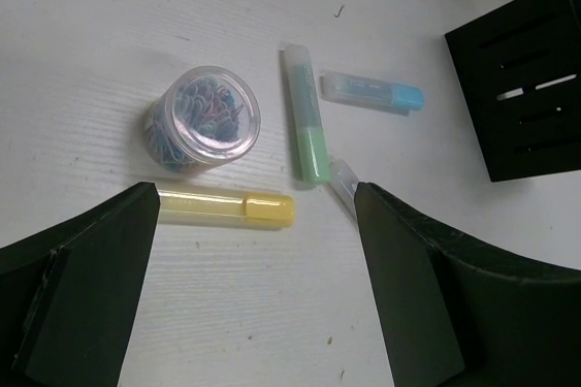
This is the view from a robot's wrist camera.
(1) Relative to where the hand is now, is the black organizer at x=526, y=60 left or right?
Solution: I'm going with right.
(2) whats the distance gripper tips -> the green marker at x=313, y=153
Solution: About 0.172 m straight-line.
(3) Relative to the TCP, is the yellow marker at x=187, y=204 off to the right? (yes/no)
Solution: no
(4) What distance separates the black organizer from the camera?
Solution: Depth: 0.422 m.
